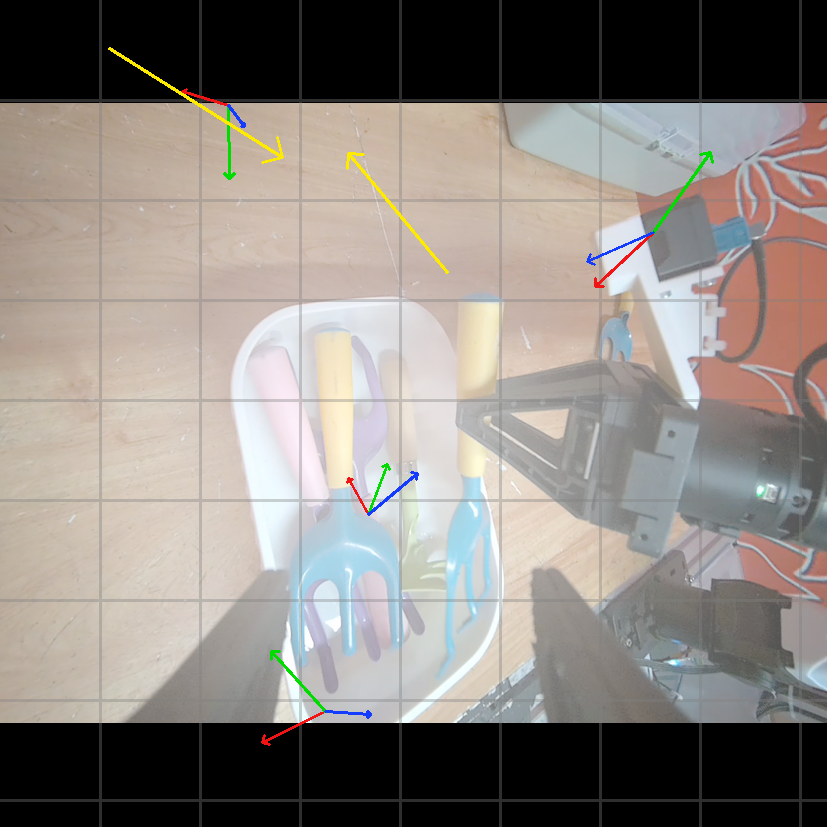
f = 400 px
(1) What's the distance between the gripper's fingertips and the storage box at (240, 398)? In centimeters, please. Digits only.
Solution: 15.3
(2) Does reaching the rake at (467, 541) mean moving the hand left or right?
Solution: right
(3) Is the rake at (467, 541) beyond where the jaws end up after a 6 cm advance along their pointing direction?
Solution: Yes
